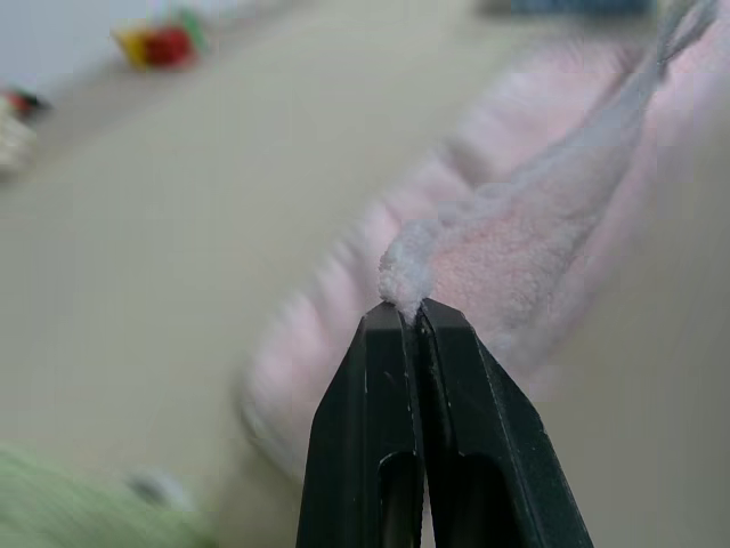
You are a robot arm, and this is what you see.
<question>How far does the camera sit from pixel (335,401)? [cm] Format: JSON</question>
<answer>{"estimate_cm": 6.8}</answer>
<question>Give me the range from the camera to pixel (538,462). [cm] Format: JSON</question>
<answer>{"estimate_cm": 6.0}</answer>
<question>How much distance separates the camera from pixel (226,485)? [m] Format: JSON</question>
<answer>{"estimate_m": 0.166}</answer>
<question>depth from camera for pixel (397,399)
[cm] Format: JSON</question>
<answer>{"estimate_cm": 6.5}</answer>
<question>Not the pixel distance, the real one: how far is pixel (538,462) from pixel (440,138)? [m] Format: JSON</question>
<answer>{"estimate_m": 0.282}</answer>
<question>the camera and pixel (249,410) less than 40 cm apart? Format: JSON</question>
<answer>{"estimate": true}</answer>
